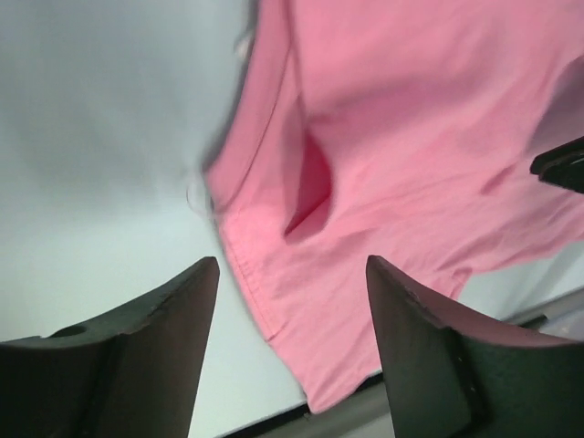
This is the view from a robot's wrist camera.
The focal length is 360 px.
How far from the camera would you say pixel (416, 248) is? 11.5 in
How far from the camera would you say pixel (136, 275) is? 7.4 in
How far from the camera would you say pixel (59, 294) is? 6.9 in
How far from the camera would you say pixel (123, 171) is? 6.1 in
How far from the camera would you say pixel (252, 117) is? 6.4 in
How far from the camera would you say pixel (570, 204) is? 14.4 in
